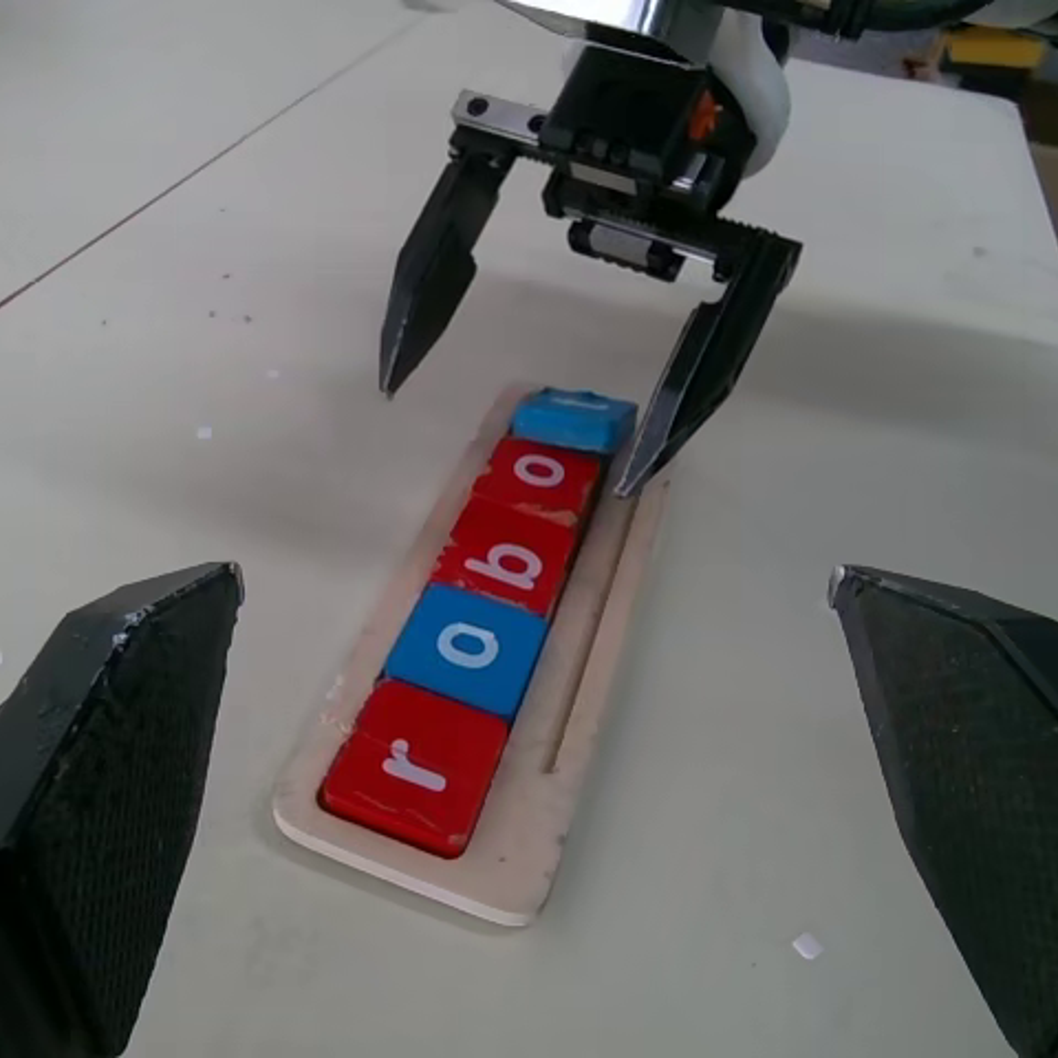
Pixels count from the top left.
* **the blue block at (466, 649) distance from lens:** 0.21 m.
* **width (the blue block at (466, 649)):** 0.03 m.
